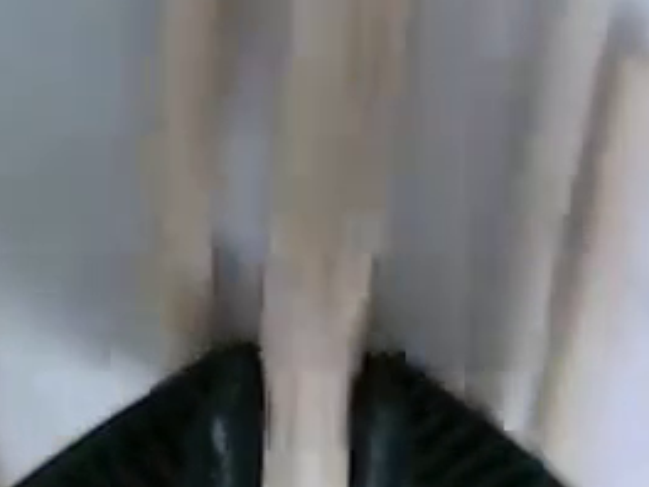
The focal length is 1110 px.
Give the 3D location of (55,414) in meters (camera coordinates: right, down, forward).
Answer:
(-0.032, 0.020, 0.130)

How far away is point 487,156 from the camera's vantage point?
11.6cm

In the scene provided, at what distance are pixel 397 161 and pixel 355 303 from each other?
17mm

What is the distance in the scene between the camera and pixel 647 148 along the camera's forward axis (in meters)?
0.114

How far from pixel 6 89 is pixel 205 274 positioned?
1.14 inches

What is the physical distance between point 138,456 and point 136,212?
2.6 cm

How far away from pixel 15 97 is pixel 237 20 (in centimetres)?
2.4

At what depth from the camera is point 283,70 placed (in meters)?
0.113

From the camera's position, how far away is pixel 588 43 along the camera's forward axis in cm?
11.1

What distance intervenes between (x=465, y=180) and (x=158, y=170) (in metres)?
0.032

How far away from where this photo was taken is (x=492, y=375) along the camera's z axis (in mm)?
126

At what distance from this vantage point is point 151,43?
11.1 centimetres

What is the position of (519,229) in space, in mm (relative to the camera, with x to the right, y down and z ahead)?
(21, -1, 119)

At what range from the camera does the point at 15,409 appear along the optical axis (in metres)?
0.130

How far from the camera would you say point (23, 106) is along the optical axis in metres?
0.112

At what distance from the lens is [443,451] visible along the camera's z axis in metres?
0.110

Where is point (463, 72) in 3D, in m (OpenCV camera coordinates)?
(0.014, -0.017, 0.112)

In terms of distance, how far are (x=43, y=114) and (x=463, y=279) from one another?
4.8 centimetres
